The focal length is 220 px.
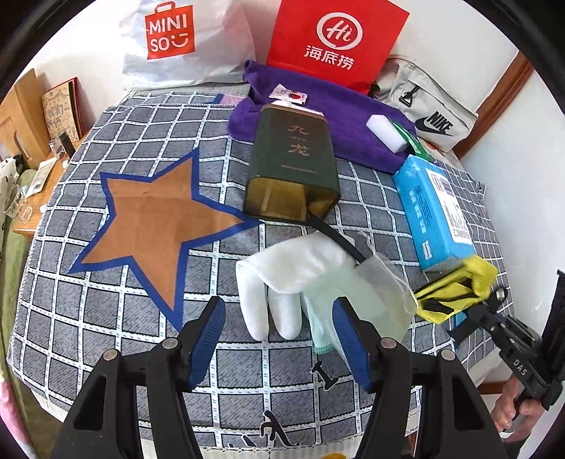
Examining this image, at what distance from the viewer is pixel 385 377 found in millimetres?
58

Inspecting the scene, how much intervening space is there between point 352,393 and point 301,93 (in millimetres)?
448

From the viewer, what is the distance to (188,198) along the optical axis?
20.4 centimetres

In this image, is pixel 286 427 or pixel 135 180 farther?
pixel 135 180

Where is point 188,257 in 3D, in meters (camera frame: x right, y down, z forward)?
(-0.080, 0.011, 0.180)

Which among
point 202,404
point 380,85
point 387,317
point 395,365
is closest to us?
point 395,365

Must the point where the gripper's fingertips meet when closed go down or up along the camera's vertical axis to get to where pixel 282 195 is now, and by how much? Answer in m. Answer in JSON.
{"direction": "up", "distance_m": 0.077}

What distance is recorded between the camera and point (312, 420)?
0.468 ft

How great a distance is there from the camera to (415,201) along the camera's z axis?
0.817ft

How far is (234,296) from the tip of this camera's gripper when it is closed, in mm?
59

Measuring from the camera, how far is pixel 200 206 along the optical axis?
20.4 cm

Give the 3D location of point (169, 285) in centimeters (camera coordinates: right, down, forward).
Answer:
(-9.3, 3.4, 16.6)

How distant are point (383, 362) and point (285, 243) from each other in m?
0.132

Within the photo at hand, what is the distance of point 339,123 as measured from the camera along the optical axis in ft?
1.061

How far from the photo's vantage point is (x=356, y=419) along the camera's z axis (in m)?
0.149

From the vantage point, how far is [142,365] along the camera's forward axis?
0.063 meters

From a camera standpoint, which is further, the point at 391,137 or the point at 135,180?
the point at 391,137

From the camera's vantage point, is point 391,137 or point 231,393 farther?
point 391,137

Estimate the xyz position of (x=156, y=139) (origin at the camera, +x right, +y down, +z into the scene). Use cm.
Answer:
(-16.1, -13.8, 22.8)

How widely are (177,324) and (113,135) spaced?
0.273 metres

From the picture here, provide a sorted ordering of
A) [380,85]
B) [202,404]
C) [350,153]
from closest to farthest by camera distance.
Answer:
[202,404], [350,153], [380,85]

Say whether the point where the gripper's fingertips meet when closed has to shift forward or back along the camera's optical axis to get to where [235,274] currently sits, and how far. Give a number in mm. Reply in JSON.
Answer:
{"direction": "forward", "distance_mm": 54}

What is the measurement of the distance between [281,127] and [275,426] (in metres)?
0.273

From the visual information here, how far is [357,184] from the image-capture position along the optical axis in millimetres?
270

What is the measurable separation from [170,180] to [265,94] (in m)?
0.235

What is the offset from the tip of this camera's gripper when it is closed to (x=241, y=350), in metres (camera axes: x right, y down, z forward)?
(-0.030, 0.050, 0.029)

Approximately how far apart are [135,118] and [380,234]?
15.02 inches
